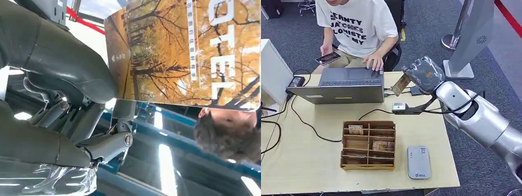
In this picture, how far from the camera is pixel 215,186? Measure in m. Just the number.
Answer: 3.10
In this picture, how far from the camera is pixel 107,180? Measure in m. Just the number.
Answer: 2.38
In this picture, how far from the camera is pixel 121,180? Measure in m. Just the number.
Answer: 2.33
